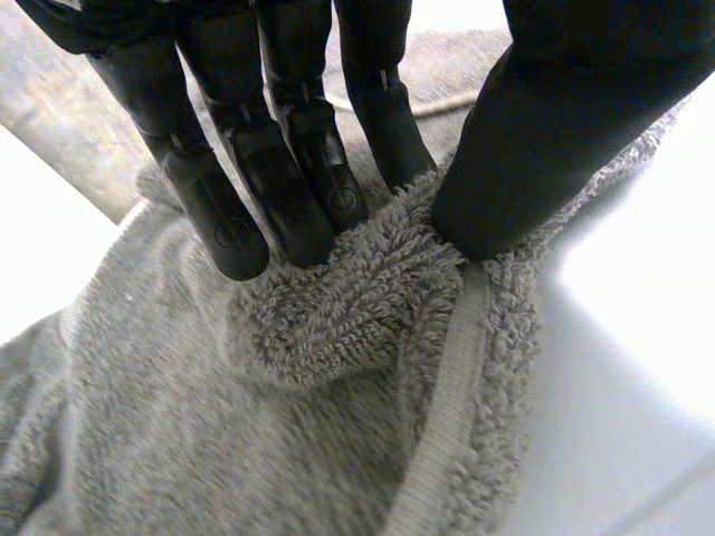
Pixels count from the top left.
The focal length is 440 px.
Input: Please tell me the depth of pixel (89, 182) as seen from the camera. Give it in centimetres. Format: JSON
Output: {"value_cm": 51.1}
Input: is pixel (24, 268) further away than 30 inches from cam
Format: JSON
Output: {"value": false}
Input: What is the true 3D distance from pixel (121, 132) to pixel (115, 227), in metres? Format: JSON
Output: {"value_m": 0.110}
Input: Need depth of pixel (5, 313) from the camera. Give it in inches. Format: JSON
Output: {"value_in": 11.1}
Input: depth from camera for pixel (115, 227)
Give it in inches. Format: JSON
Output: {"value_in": 20.3}
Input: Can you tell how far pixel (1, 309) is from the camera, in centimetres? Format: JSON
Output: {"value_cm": 28.3}
